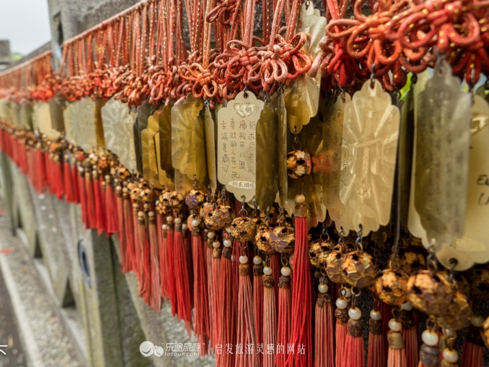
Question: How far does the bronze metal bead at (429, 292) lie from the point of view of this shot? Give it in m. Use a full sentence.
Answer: The depth of the bronze metal bead at (429, 292) is 0.190 m.

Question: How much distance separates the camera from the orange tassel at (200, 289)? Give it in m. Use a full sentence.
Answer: Relative to the camera, the orange tassel at (200, 289) sits at a depth of 0.360 m.

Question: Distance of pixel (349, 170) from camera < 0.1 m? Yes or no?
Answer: no

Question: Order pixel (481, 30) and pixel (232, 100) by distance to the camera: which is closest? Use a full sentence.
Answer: The nearer to the camera, of pixel (481, 30) and pixel (232, 100), is pixel (481, 30).

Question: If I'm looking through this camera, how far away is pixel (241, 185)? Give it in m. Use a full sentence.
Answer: Relative to the camera, pixel (241, 185) sits at a depth of 0.286 m.

